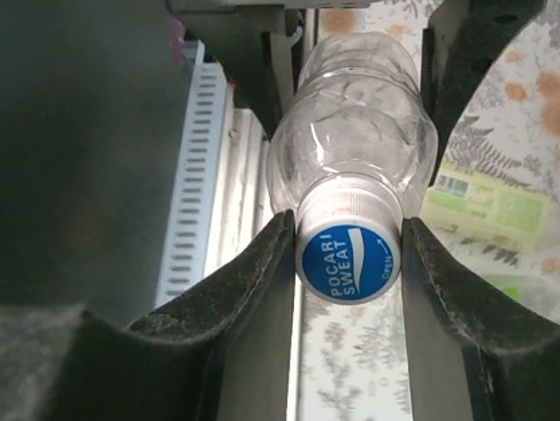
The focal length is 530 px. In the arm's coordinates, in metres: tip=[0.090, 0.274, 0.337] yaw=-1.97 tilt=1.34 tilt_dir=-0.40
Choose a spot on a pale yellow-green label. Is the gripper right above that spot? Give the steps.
Pale yellow-green label: pixel (488, 209)
Spot straight below the gripper: (362, 360)
Gap right in the image ≈ 0.104 m
Gap up in the image ≈ 0.110 m
Image right, in the arm's axes = (cos(yaw), sin(yaw)) = (cos(-1.97), sin(-1.97)) = (-0.389, -0.921)
Image up, in the arm's axes = (-sin(yaw), cos(yaw)) = (0.921, -0.389)
Move = gap right × image right + gap up × image up = 0.104 × (-0.389, -0.921) + 0.110 × (0.921, -0.389) = (0.061, -0.139) m
New position = tip + move = (0.090, 0.274) + (0.061, -0.139) = (0.151, 0.135) m
Length of the move = √(0.061² + (-0.139)²) = 0.152 m
Lined up (within 0.02 m)? 0.152 ≥ 0.02, so no
